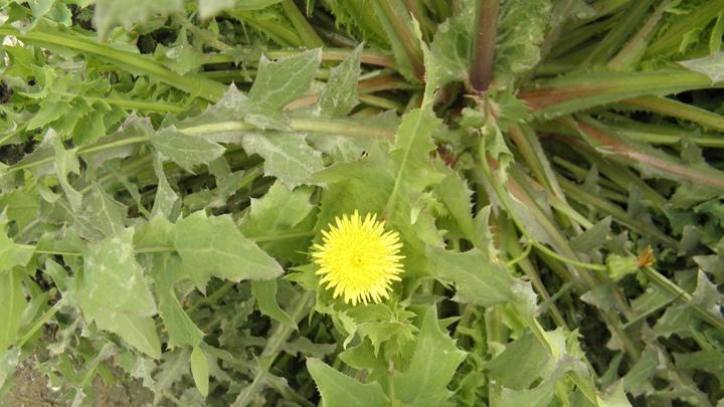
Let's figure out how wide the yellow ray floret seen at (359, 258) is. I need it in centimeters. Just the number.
2.5
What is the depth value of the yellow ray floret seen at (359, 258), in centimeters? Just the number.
32.3
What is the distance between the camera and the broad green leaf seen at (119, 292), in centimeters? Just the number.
29.9
